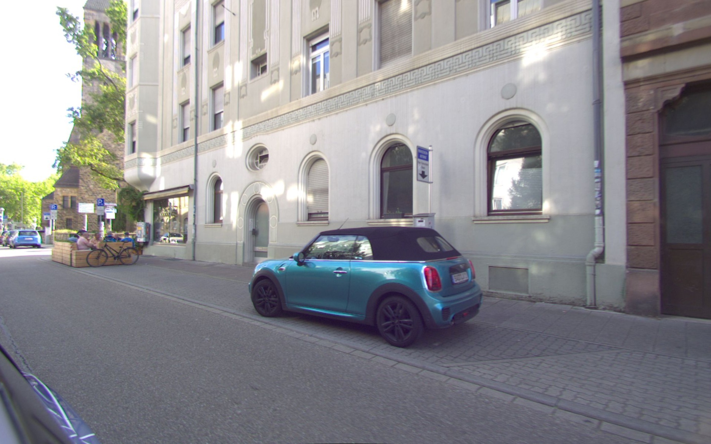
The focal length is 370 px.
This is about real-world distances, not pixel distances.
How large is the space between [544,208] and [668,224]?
1.92 meters

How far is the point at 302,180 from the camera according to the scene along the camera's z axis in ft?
38.6

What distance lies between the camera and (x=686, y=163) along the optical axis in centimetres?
569

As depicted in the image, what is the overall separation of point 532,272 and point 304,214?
6.95m

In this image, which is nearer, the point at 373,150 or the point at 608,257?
the point at 608,257

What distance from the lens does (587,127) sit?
649 centimetres

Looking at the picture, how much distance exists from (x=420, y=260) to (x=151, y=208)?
1957 cm

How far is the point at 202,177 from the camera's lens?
16.2 metres

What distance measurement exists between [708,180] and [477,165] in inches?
141

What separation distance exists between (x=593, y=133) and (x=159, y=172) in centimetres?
1930

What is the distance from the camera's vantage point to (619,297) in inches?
235

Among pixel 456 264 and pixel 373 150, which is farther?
pixel 373 150

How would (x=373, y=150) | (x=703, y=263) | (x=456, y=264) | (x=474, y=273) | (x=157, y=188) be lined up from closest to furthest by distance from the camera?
(x=456, y=264)
(x=474, y=273)
(x=703, y=263)
(x=373, y=150)
(x=157, y=188)

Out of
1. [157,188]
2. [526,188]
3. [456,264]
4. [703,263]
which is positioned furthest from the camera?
[157,188]

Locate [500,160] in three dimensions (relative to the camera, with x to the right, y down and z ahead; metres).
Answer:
(3.32, -1.29, 8.14)

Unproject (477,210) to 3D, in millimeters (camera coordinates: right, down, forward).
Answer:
(2693, -213, 7835)

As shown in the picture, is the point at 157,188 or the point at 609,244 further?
the point at 157,188

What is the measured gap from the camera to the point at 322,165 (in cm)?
1144

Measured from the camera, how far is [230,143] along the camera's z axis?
14691 millimetres

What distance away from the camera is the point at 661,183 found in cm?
570

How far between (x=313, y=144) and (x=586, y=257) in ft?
25.4

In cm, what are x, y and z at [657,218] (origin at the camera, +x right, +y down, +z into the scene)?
(474, -4, 570)

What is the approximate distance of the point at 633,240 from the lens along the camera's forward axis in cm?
589
